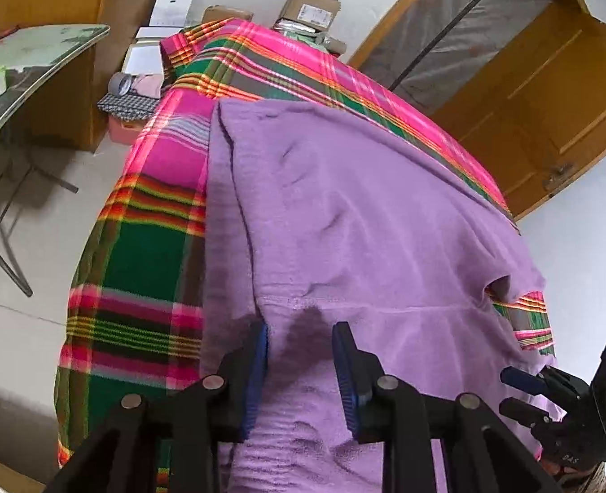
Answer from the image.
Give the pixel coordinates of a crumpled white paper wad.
I don't see any crumpled white paper wad in this image.
